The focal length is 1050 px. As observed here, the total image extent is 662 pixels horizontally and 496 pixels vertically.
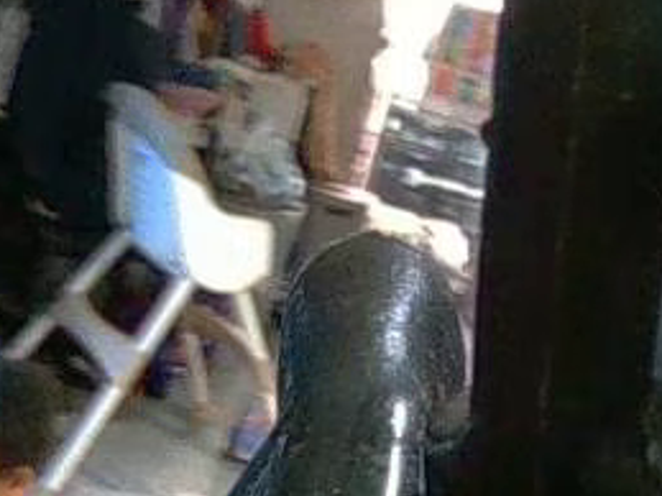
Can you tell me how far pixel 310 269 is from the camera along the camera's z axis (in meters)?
0.096

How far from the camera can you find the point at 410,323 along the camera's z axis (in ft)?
0.262

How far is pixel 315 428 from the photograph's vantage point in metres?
0.067

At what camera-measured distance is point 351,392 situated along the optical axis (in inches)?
2.76

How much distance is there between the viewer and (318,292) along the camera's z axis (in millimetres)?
87

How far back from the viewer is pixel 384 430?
6.6 cm
